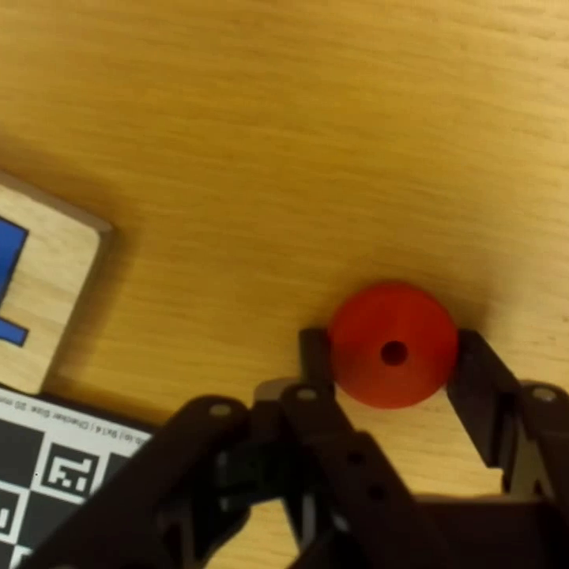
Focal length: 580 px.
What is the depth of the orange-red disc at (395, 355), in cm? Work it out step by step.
Real span ~ 3.6 cm
Edges: (386, 280), (402, 407)
Span in the image = sqrt((402 - 386)**2 + (407 - 280)**2) = 128 px
Distance = focal length * real span / span in the image = 580 * 3.6 / 128 = 16.3 cm
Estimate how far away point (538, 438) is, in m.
0.103
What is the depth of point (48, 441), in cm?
17.4
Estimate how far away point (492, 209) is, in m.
0.157
